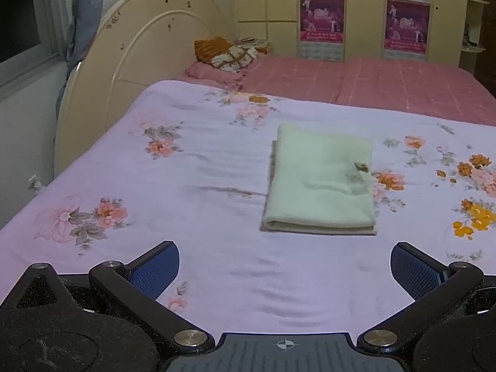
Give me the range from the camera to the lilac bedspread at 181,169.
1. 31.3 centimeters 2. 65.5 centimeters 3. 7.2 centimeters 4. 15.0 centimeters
2.
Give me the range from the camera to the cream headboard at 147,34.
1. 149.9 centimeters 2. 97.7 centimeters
1.
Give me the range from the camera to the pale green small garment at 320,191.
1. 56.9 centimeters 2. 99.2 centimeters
1.
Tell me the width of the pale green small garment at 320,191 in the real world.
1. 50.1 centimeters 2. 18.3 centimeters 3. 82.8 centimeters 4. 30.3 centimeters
2.
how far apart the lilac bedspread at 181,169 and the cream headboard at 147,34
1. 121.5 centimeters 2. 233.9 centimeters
1.
